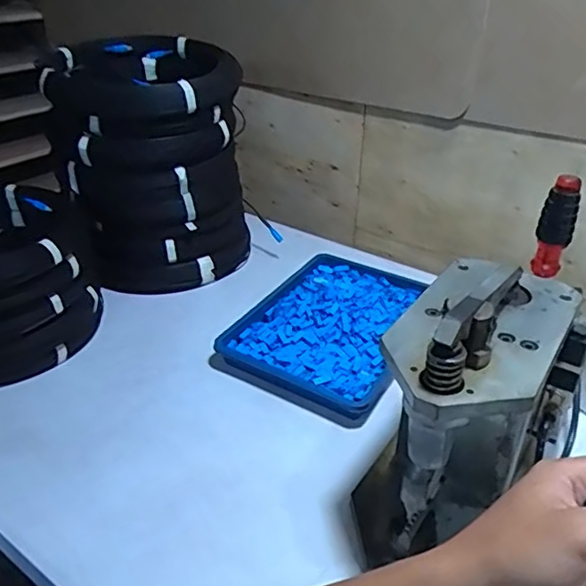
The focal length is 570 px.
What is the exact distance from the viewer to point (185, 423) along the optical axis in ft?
2.41

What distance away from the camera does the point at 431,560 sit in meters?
0.32

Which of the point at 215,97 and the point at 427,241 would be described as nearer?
the point at 215,97

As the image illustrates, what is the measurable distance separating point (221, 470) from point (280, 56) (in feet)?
2.37

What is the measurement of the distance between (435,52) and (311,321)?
560 millimetres

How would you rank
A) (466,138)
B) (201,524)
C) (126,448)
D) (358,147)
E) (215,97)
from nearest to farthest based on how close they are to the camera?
(201,524) → (126,448) → (215,97) → (466,138) → (358,147)

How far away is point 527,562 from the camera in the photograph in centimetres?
28.3

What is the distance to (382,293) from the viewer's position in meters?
0.91

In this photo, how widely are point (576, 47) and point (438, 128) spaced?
23.7 cm

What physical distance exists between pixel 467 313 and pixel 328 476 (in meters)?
0.30

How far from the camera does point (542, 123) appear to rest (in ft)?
3.04

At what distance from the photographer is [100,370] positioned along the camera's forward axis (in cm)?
79.2

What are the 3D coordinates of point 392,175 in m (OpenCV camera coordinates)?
(0.193, -0.227, 1.107)

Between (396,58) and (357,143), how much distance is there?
16.6cm

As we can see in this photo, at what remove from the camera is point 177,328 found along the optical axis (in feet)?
2.95

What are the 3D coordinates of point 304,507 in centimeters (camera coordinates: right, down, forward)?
(1.2, 23.6, 62.9)

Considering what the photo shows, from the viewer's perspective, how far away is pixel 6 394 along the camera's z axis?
733 mm

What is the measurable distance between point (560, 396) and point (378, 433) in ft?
0.71

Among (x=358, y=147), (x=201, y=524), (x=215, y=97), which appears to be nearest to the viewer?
(x=201, y=524)

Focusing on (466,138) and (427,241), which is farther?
(427,241)

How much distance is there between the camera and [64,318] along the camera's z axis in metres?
0.74

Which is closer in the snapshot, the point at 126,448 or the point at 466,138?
the point at 126,448

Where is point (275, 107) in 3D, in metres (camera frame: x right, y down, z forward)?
(-0.036, -0.381, 1.172)
